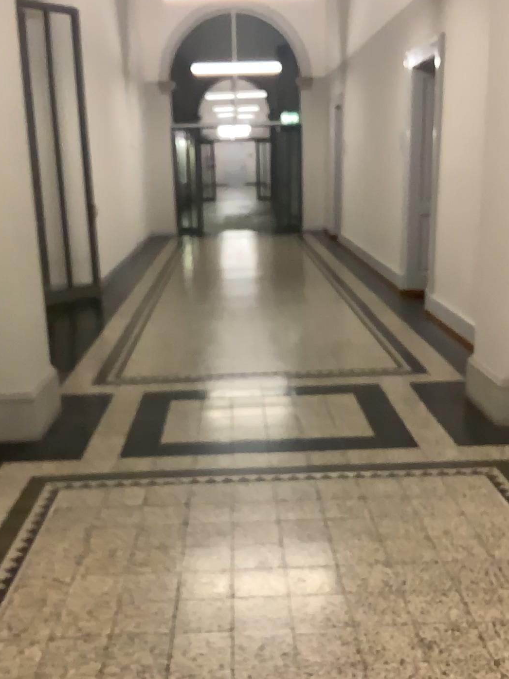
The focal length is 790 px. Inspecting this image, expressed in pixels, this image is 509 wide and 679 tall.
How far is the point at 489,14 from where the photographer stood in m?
4.46

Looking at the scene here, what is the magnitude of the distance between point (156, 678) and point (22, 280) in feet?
8.94

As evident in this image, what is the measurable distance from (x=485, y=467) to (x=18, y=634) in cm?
236

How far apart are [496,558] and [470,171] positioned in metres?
2.72

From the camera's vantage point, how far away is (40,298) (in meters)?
4.67

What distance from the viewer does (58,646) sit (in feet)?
8.28

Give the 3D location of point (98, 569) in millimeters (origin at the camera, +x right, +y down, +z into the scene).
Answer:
(-600, 884, 3017)

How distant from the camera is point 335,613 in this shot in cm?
268

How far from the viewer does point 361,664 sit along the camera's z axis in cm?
240

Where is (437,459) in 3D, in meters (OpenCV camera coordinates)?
(0.93, 0.61, 4.00)

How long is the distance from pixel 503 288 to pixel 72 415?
267 centimetres

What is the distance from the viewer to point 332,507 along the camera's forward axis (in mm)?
3524

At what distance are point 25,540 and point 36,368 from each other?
158 centimetres

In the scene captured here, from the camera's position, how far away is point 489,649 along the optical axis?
2459 mm

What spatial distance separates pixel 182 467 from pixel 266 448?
0.49m

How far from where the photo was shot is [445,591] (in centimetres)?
280

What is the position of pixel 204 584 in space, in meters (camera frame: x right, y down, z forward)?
(-0.19, 0.90, 2.90)

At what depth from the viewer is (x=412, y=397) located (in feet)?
16.3
